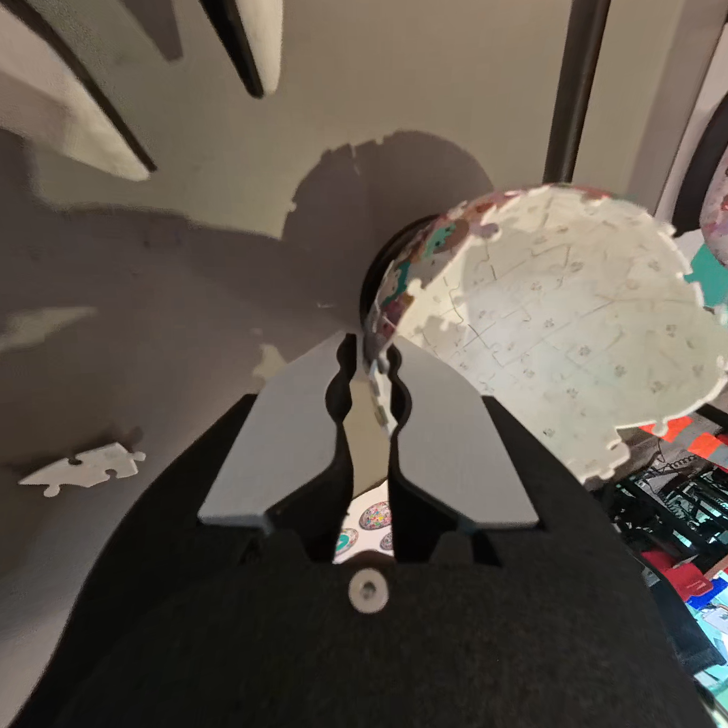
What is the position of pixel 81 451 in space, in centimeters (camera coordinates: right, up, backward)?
(-13.7, -4.3, -16.2)

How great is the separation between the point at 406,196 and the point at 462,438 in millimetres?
126

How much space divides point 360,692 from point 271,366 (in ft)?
0.499

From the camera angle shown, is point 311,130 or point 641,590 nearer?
point 641,590

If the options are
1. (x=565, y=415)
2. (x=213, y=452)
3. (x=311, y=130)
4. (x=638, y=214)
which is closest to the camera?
(x=213, y=452)

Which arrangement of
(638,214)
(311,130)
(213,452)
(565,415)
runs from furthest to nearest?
(565,415)
(311,130)
(638,214)
(213,452)

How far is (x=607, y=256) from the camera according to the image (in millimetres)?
137

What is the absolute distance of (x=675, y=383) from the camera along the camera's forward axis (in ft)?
0.413

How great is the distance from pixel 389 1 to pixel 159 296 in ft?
0.466

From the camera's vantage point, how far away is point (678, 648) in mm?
1790

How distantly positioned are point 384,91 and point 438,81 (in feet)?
0.084

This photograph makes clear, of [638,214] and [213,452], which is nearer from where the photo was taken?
[213,452]

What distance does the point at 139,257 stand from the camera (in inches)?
5.15

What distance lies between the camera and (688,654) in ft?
5.728

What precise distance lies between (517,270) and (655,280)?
0.188 ft

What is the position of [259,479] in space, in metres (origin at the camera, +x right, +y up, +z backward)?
(-0.022, -0.025, -0.070)

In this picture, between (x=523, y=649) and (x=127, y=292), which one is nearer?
(x=523, y=649)

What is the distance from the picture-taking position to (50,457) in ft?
0.519

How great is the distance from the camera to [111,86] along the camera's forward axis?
10.5 cm

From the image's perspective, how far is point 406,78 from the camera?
132 millimetres

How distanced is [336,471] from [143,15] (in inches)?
5.67

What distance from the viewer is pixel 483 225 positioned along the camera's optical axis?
93 mm

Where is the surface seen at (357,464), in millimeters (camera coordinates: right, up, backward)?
(-5, -78, -250)
